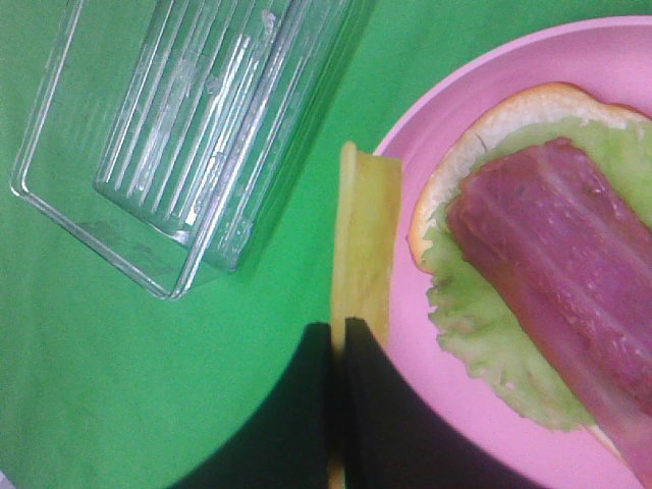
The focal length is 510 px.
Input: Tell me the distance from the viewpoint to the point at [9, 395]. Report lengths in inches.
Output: About 14.3 inches
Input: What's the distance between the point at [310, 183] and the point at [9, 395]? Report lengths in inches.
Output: About 10.9 inches
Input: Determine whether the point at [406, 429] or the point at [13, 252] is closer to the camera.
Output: The point at [406, 429]
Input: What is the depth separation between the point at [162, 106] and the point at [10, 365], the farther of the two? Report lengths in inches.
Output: About 2.3 inches
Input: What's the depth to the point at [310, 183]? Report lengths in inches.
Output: About 10.5 inches
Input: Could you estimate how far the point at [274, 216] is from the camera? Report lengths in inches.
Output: About 10.9 inches
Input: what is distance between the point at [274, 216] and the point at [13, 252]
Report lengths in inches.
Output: About 8.3 inches
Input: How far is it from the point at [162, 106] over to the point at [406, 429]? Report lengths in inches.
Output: About 10.8 inches
